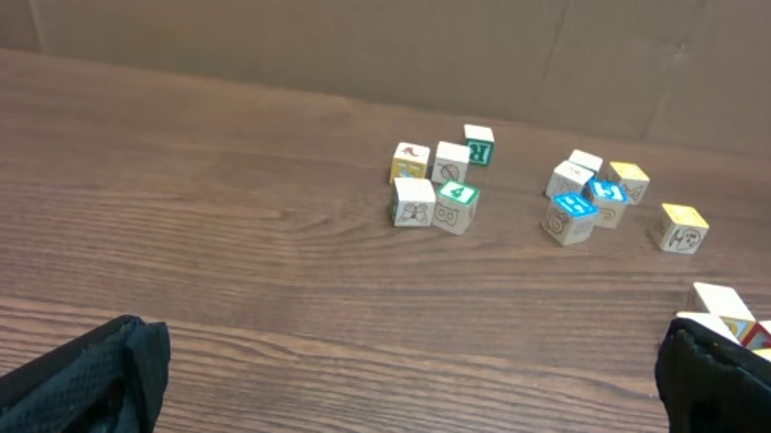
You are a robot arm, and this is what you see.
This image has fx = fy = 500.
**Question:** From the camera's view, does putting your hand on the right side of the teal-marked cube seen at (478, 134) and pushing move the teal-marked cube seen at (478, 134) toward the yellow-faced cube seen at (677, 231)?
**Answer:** no

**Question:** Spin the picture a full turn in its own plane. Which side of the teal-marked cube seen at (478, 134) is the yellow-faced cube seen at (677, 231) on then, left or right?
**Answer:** right

